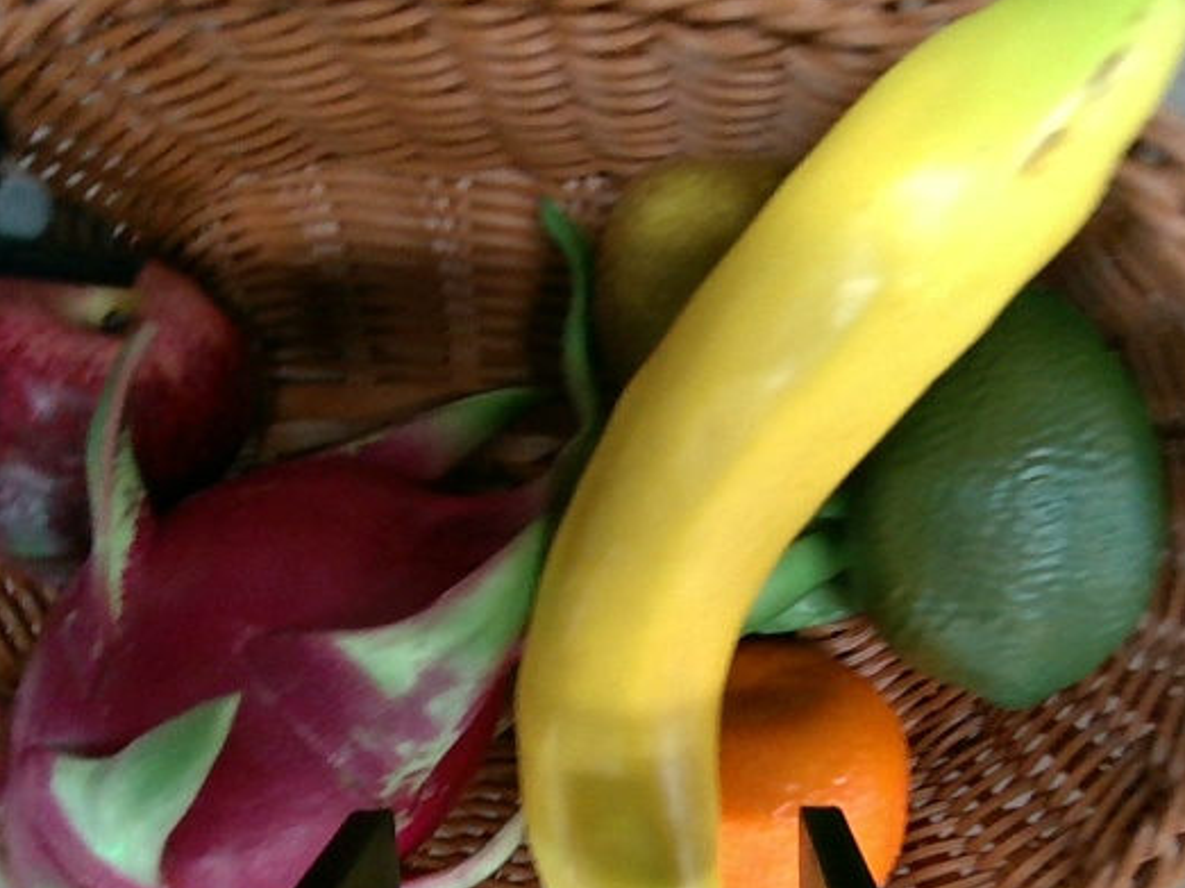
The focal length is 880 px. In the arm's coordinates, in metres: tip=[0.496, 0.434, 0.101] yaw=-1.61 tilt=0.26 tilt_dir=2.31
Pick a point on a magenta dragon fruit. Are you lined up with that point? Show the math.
Magenta dragon fruit: at (266, 650)
Spot straight below the gripper: (597, 839)
Gap right in the image ~ -0.067 m
Gap up in the image ~ 0.031 m
Image right, in the arm's axes = (cos(yaw), sin(yaw)) = (cos(-1.61), sin(-1.61)) = (-0.039, -0.999)
Image up, in the arm's axes = (-sin(yaw), cos(yaw)) = (0.999, -0.039)
Move = gap right * image right + gap up * image up = -0.067 * (-0.039, -0.999) + 0.031 * (0.999, -0.039) = (0.034, 0.066) m
Goal = tip + move = (0.496, 0.434) + (0.034, 0.066) = (0.530, 0.500) m
Length of the move = sqrt(0.034**2 + 0.066**2) = 0.074 m
Lined up (within 0.02 m)? 0.074 >= 0.02, so no
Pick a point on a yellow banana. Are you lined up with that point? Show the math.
Yellow banana: at (784, 471)
Spot straight below the gripper: (597, 839)
Gap right in the image ~ 0.031 m
Gap up in the image ~ 0.069 m
Image right, in the arm's axes = (cos(yaw), sin(yaw)) = (cos(-1.61), sin(-1.61)) = (-0.039, -0.999)
Image up, in the arm's axes = (-sin(yaw), cos(yaw)) = (0.999, -0.039)
Move = gap right * image right + gap up * image up = 0.031 * (-0.039, -0.999) + 0.069 * (0.999, -0.039) = (0.068, -0.034) m
Goal = tip + move = (0.496, 0.434) + (0.068, -0.034) = (0.564, 0.400) m
Length of the move = sqrt(0.068**2 + (-0.034)**2) = 0.076 m
Lined up (within 0.02 m)? 0.076 >= 0.02, so no
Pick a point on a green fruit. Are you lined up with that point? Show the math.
Green fruit: at (1013, 530)
Spot straight below the gripper: (597, 839)
Gap right in the image ~ 0.073 m
Gap up in the image ~ 0.056 m
Image right, in the arm's axes = (cos(yaw), sin(yaw)) = (cos(-1.61), sin(-1.61)) = (-0.039, -0.999)
Image up, in the arm's axes = (-sin(yaw), cos(yaw)) = (0.999, -0.039)
Move = gap right * image right + gap up * image up = 0.073 * (-0.039, -0.999) + 0.056 * (0.999, -0.039) = (0.053, -0.075) m
Goal = tip + move = (0.496, 0.434) + (0.053, -0.075) = (0.549, 0.359) m
Length of the move = sqrt(0.053**2 + (-0.075)**2) = 0.092 m
Lined up (within 0.02 m)? 0.092 >= 0.02, so no
